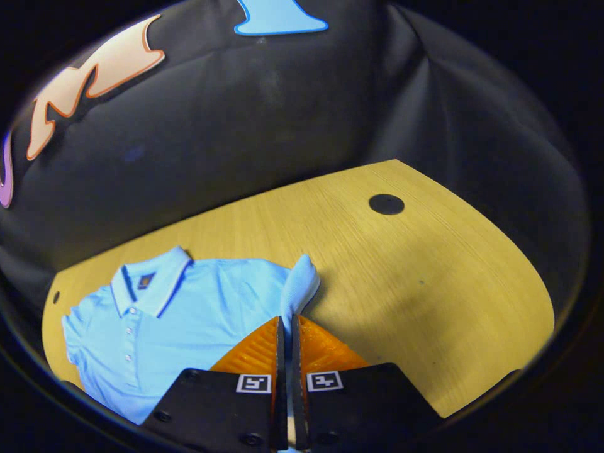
Where along the depth axis is the light blue polo shirt at x=179, y=321, counting from the camera? Roughly is fine. Don't use digits. Sixteen centimetres.
the depth at the spot at x=166, y=268? Roughly is fine. Don't use digits. Twenty-three centimetres.
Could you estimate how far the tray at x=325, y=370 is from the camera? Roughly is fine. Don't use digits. Tray not visible.
